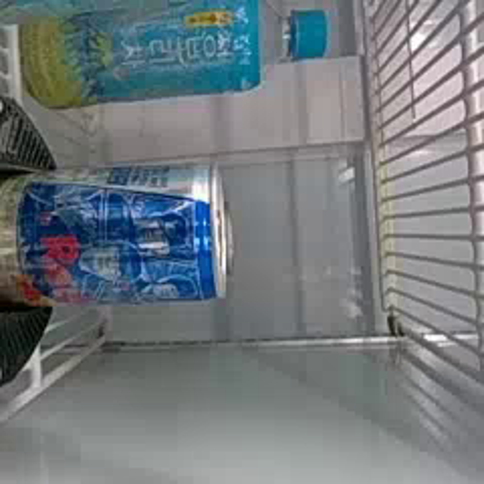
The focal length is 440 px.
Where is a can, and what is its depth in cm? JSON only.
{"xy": [91, 236], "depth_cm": 13.9}
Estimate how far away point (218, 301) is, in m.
0.457
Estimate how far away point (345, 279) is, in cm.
44.2
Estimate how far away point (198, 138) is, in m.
0.446
